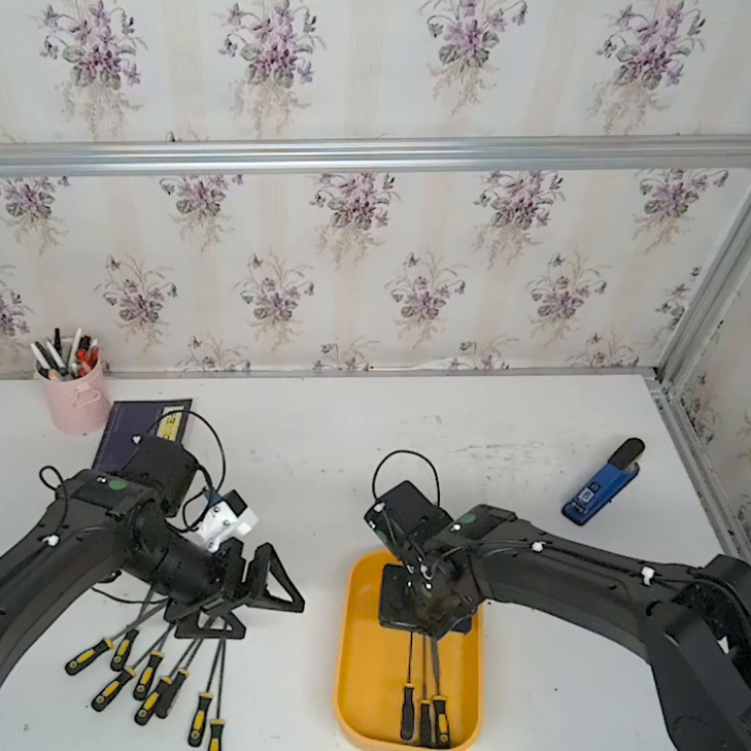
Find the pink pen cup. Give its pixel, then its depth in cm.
(72, 372), 105.2 cm
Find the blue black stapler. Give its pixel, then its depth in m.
(621, 467), 1.057 m
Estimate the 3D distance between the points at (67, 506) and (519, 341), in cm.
87.4
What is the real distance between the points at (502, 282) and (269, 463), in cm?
45.2
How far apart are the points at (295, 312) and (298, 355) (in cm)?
8.4
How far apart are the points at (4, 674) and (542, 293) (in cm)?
97.4
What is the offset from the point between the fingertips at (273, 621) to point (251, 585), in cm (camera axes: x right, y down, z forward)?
-1.9, -5.5, -9.0
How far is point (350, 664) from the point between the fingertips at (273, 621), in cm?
16.8
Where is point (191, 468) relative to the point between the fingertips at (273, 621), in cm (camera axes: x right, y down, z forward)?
-8.1, -16.4, -4.8
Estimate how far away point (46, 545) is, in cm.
55.8
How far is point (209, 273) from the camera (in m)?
1.131
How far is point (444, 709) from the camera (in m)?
0.873
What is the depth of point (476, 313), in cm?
119.4
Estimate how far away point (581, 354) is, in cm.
126.6
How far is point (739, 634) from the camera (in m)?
0.533
